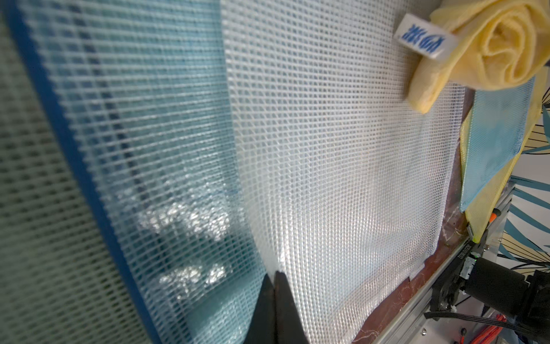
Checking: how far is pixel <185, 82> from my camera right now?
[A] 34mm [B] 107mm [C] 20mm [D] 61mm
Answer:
[D] 61mm
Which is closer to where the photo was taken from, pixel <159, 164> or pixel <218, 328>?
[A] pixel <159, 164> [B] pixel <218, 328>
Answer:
[A] pixel <159, 164>
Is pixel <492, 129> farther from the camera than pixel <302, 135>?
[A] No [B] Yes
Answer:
[B] Yes
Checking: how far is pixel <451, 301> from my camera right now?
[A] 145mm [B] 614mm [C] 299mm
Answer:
[C] 299mm
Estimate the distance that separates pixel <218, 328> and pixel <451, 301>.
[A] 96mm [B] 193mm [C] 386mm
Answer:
[C] 386mm
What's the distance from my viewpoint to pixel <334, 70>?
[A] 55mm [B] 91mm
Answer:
[B] 91mm
